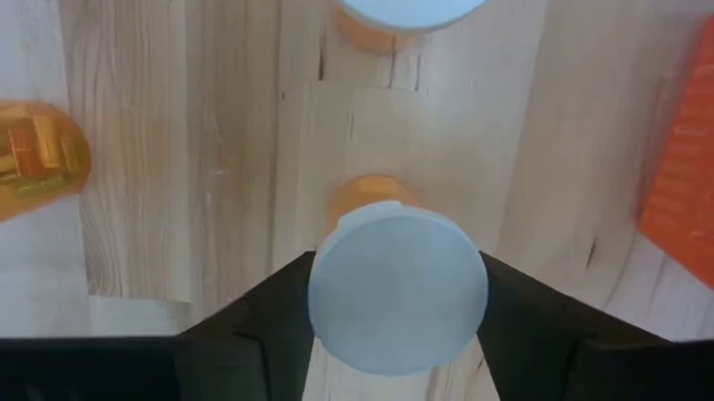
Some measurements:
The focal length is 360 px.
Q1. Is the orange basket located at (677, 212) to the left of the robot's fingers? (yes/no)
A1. no

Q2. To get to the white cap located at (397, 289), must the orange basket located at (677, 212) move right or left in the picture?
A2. left

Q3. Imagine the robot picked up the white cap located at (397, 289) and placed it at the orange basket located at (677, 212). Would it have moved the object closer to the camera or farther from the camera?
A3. farther

